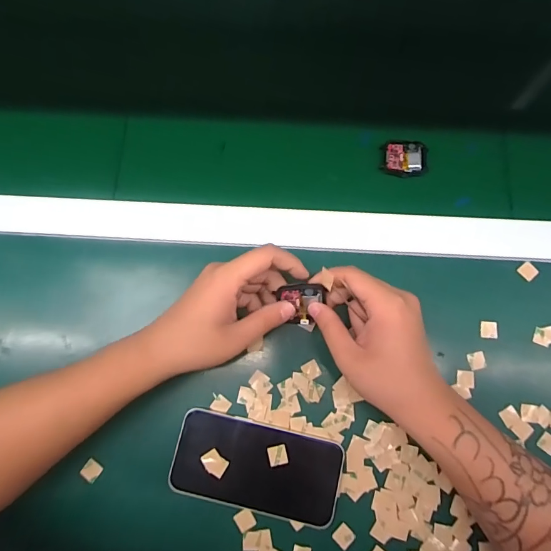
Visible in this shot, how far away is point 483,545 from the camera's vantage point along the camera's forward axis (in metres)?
0.333

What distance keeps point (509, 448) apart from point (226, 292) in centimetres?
24.4

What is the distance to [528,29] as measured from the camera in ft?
2.595

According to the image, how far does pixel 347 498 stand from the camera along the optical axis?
0.343m

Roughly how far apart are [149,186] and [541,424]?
44.7 cm

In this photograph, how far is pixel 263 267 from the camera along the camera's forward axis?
1.013ft

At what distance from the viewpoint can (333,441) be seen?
34.9 centimetres

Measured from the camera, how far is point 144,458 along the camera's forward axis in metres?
0.361

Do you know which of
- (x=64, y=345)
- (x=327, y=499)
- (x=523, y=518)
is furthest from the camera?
(x=64, y=345)

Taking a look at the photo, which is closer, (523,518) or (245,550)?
(523,518)

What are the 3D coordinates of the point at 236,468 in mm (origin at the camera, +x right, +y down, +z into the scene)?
(-34, 170, 339)

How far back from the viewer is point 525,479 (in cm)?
27.8

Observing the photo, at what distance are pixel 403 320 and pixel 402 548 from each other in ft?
0.686

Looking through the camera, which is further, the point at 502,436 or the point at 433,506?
the point at 433,506

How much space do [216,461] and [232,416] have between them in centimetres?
4.0

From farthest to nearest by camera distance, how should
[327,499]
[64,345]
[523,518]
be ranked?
[64,345], [327,499], [523,518]

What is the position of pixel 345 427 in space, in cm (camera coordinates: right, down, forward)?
(6.4, 13.9, 35.2)

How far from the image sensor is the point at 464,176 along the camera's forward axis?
388 millimetres

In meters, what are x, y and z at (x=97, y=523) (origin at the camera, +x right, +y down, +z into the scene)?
(-0.157, 0.219, 0.341)

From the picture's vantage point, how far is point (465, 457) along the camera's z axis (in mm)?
278

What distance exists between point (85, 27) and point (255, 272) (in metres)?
0.745

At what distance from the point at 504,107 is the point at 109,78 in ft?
2.875

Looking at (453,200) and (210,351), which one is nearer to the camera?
(210,351)
